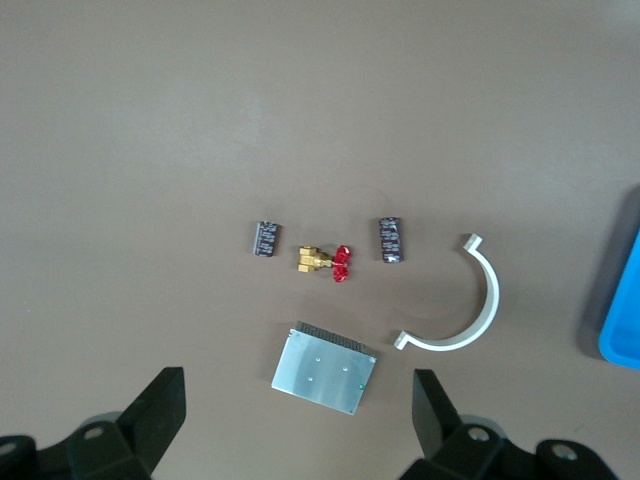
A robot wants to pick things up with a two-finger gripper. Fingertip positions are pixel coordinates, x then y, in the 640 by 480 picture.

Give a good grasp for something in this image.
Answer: [[467, 313], [497, 316]]

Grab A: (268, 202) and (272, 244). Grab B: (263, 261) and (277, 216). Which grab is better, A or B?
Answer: B

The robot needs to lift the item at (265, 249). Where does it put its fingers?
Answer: [[250, 234], [283, 240]]

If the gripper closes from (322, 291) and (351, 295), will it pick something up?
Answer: No

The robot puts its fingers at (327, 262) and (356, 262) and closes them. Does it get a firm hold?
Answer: Yes

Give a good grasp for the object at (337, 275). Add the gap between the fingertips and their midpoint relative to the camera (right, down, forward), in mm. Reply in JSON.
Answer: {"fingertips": [[326, 259], [355, 263]], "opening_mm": 41, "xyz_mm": [26, 25, 557]}

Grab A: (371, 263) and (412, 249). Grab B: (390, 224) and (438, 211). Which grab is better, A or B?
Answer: A

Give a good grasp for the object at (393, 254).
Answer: [[372, 240], [404, 236]]

